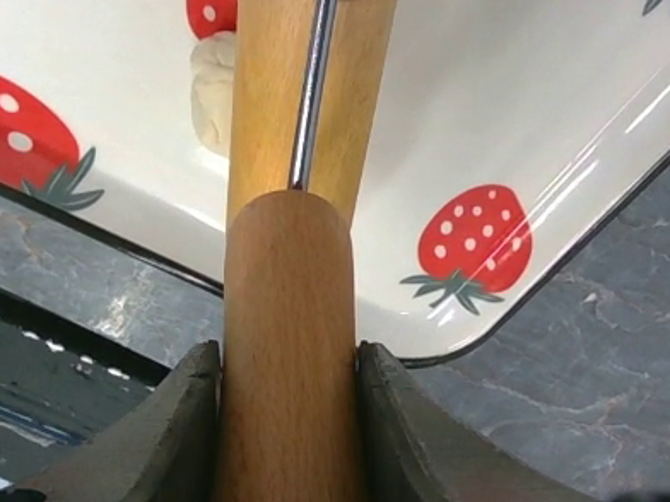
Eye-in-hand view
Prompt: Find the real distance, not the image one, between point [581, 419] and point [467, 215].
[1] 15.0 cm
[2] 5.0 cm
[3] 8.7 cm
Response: 1

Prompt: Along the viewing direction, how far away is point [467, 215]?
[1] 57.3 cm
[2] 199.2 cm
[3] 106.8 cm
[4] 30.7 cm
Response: 4

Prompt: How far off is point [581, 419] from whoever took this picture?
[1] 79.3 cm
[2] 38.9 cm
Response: 2

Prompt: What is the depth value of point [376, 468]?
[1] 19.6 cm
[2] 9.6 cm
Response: 2

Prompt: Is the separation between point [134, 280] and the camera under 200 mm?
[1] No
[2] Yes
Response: 1

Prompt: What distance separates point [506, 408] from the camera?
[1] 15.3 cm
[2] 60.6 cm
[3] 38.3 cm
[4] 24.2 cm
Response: 3

